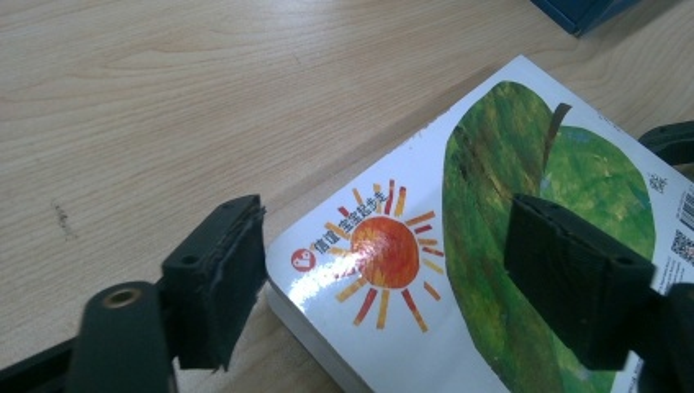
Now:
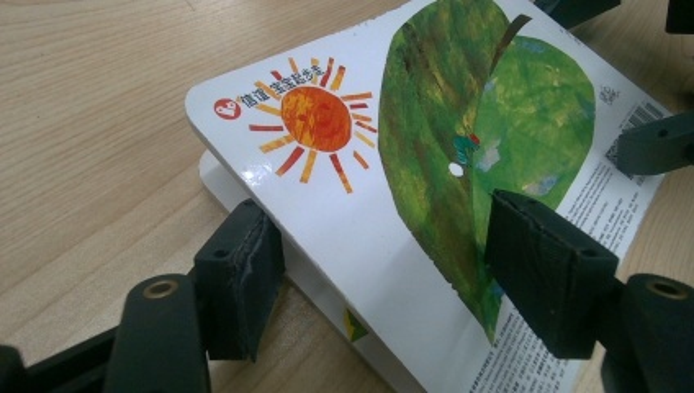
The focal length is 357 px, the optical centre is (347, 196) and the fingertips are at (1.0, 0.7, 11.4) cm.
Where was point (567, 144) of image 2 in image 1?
[631, 240]
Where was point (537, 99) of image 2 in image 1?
[593, 192]
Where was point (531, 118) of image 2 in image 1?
[591, 214]
